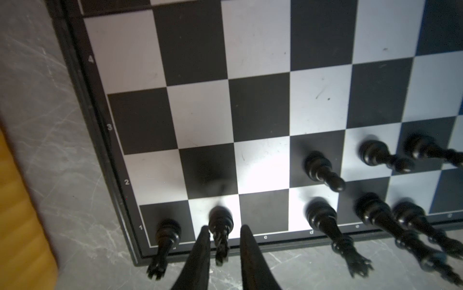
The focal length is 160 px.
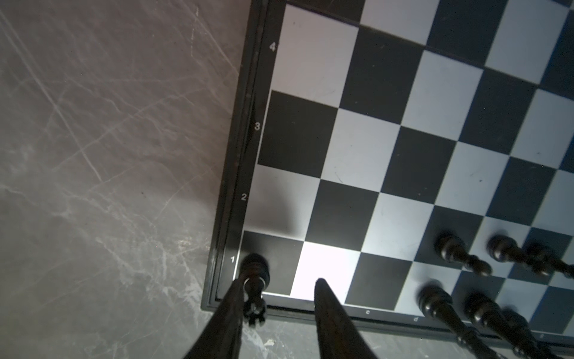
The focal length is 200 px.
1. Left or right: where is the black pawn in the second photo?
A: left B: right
B
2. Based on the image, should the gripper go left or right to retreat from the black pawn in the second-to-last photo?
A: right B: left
B
